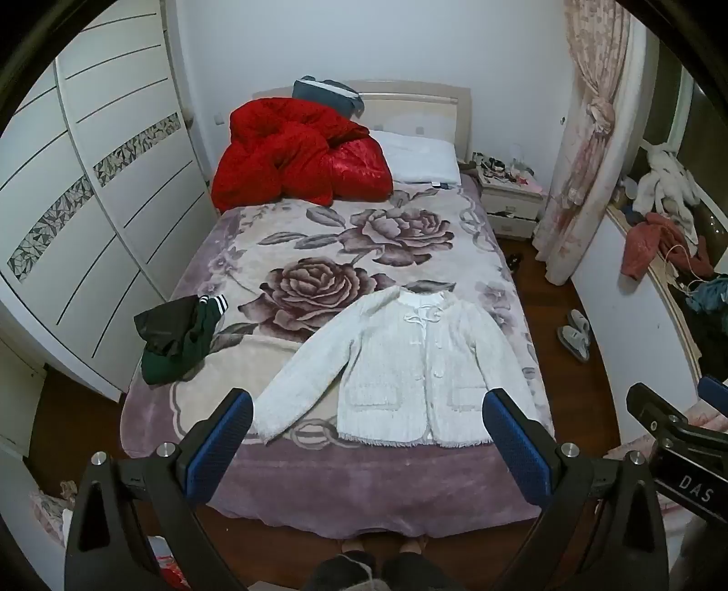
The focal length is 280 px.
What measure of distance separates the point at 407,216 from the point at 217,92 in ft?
5.803

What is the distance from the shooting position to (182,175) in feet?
5.210

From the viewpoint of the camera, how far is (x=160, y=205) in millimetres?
1433

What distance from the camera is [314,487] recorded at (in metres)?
0.599

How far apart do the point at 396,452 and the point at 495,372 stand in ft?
1.194

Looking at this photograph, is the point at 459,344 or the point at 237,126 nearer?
the point at 459,344

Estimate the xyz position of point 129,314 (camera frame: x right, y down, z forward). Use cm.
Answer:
(-146.2, 4.0, 126.3)

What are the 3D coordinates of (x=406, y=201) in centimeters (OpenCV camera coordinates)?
(21.1, -56.9, 140.2)

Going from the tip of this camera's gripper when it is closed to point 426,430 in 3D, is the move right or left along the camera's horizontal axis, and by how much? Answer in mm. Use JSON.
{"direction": "right", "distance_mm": 157}

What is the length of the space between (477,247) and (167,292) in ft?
6.533

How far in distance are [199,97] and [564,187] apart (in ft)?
8.771

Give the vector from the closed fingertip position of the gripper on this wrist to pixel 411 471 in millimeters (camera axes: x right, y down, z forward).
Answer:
(114, 379, 483)

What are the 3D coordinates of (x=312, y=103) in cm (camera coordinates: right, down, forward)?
(-32.4, -123.2, 132.8)

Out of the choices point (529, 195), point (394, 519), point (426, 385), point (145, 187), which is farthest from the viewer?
point (529, 195)

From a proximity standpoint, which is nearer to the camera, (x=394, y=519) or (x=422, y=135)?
(x=394, y=519)

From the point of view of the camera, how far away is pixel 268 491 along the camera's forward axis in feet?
1.951

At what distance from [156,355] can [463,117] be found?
217.4 cm

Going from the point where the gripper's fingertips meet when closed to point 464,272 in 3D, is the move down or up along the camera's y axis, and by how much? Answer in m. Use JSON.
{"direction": "up", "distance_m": 0.175}

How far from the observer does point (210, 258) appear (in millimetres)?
1182

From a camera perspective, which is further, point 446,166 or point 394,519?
point 446,166

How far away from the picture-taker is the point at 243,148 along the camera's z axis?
1321mm

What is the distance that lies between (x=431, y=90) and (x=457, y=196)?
0.811m

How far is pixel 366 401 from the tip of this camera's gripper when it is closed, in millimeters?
636

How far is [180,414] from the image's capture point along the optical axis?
71.9 centimetres

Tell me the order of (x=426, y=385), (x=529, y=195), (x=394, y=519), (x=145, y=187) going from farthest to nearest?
(x=529, y=195) > (x=145, y=187) > (x=426, y=385) > (x=394, y=519)

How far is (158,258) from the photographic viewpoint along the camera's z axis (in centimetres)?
150.6

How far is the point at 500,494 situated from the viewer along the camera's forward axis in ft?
1.860
